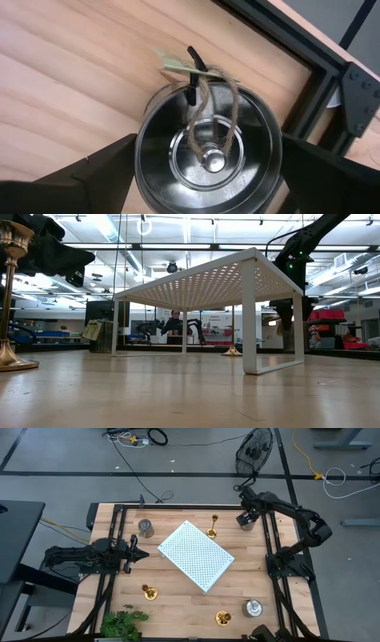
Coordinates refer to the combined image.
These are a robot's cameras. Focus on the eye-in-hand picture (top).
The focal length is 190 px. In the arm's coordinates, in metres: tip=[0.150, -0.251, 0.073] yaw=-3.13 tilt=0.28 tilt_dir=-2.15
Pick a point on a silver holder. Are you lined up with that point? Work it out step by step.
Silver holder: at (208, 151)
Where the gripper would land: (206, 140)
Gap right in the image ≈ -0.005 m
Gap up in the image ≈ 0.001 m
Image right, in the arm's axes = (cos(yaw), sin(yaw)) = (cos(-3.13), sin(-3.13)) = (-1.000, -0.012)
Image up, in the arm's axes = (-sin(yaw), cos(yaw)) = (0.012, -1.000)
Move = gap right × image right + gap up × image up = -0.005 × (-1.000, -0.012) + 0.001 × (0.012, -1.000) = (0.005, -0.001) m
New position = tip + move = (0.150, -0.251) + (0.005, -0.001) = (0.155, -0.252) m
Distance to move = √(0.005² + (-0.001)²) = 0.005 m
Lined up (within 0.02 m)? 0.005 < 0.02, so yes
